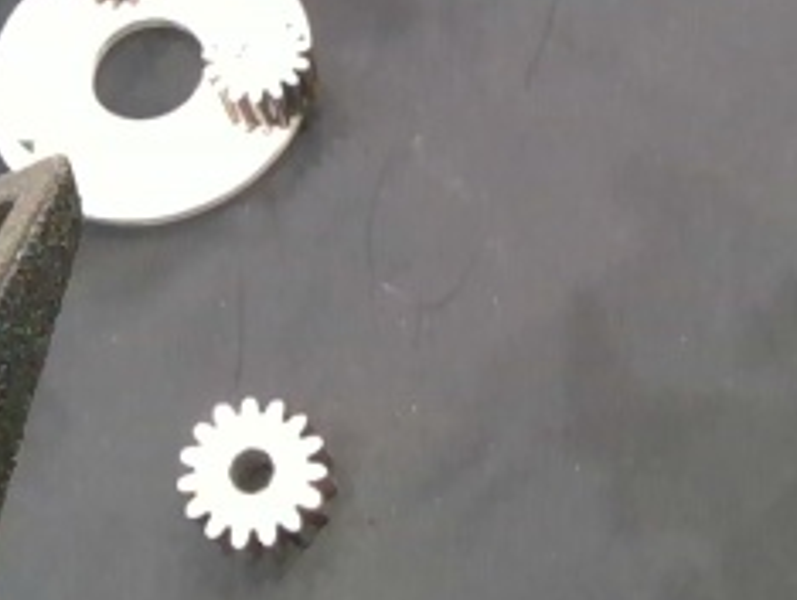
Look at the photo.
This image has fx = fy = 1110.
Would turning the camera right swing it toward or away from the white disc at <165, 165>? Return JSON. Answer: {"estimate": "away from"}
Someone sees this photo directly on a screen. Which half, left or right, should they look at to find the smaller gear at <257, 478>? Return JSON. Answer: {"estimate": "left"}
